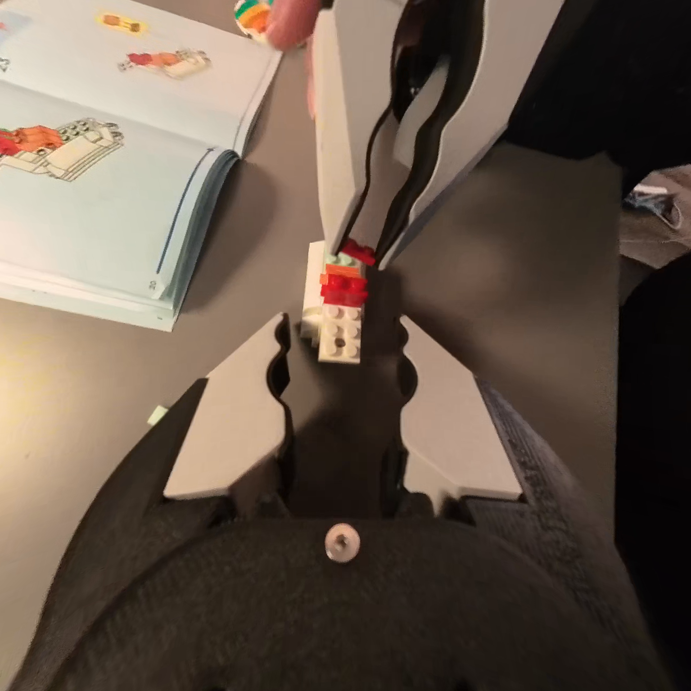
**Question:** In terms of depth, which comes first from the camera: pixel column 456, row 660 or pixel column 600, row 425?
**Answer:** pixel column 456, row 660

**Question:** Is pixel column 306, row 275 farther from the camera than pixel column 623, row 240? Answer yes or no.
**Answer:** no

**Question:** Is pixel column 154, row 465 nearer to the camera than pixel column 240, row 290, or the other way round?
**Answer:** pixel column 154, row 465

